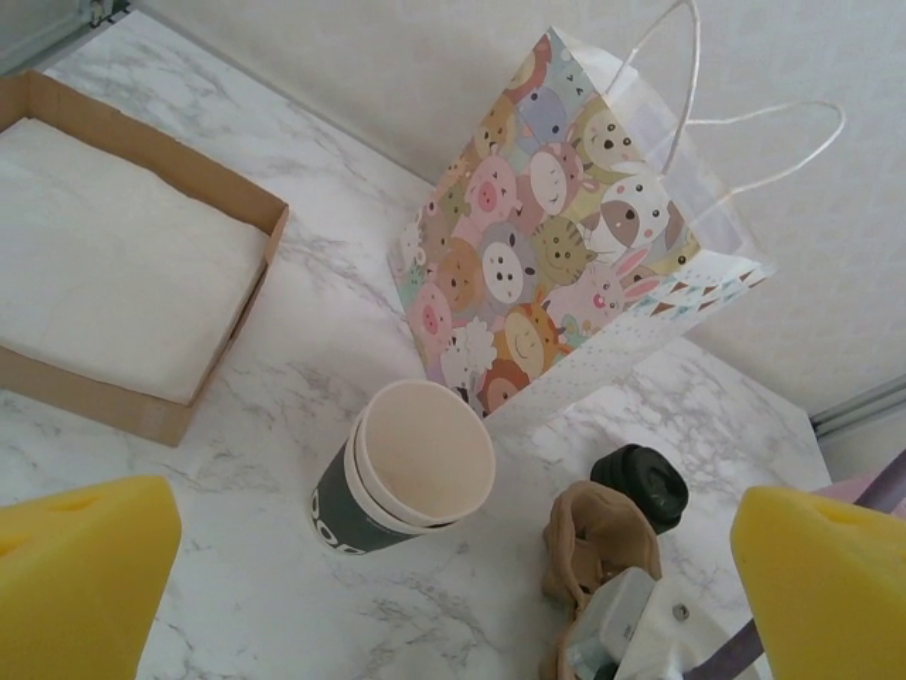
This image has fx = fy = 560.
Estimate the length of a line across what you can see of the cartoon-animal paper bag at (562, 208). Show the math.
Actual span: about 23.0 cm
Edge pixels: (493, 104), (654, 348)
Span in pixels = sqrt((654 - 493)^2 + (348 - 104)^2) = 292 px
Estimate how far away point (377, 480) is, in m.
0.29
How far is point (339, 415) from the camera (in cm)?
44.7
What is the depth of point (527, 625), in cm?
43.5
